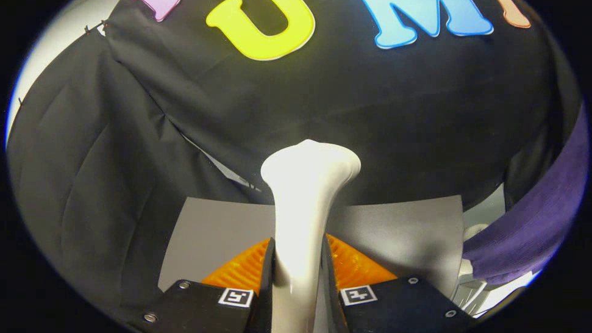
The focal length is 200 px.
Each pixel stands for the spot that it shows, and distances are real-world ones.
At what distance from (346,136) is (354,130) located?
0.036m

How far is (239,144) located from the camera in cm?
82.4

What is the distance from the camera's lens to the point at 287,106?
0.642 meters

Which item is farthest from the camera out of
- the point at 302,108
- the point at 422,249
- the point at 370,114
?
the point at 302,108

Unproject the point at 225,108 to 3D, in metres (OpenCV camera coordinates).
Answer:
(-0.265, -0.244, 0.684)

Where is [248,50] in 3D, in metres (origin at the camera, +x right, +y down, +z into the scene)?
(-0.146, -0.402, 0.498)

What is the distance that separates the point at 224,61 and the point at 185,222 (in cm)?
55.4

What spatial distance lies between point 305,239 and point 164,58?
0.802 m

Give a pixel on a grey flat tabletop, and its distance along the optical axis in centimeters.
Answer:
(405, 233), 17.2 centimeters

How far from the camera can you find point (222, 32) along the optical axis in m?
0.445

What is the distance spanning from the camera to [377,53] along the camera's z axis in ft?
1.317

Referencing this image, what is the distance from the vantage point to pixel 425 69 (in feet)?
1.230

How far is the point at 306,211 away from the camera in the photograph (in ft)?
0.448

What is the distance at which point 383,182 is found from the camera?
72.6 centimetres

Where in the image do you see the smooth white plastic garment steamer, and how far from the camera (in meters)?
[302,214], 0.136 meters

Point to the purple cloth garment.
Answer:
[540,221]

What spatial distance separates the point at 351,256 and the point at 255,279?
0.059 meters

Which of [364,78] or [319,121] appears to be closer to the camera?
[364,78]

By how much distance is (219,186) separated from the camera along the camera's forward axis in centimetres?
93.0

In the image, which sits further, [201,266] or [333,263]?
[201,266]
